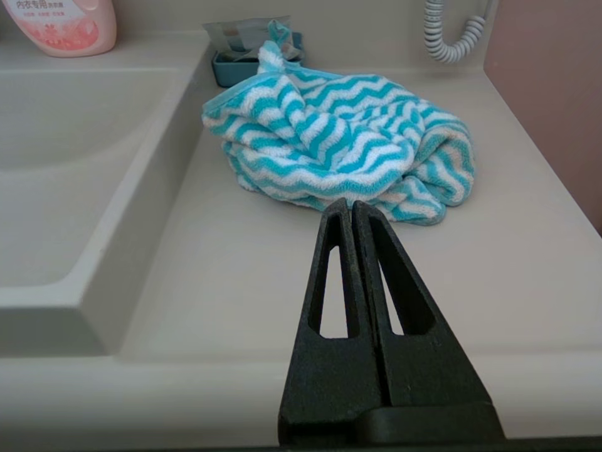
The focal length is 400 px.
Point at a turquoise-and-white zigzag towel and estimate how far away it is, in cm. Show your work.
Pixel: (333, 137)
Endpoints: (211, 100), (472, 183)
Size in the image = √((472 - 211)² + (183 - 100)²) = 274 px
Actual size ≈ 23.4 cm
Distance from the camera = focal length × actual size / size in the image = 400 × 23.4 / 274 = 34.2 cm
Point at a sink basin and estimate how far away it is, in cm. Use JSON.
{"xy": [63, 143], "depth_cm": 47.7}
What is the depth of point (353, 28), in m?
0.501
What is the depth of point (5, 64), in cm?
45.3
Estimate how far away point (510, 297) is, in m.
0.299
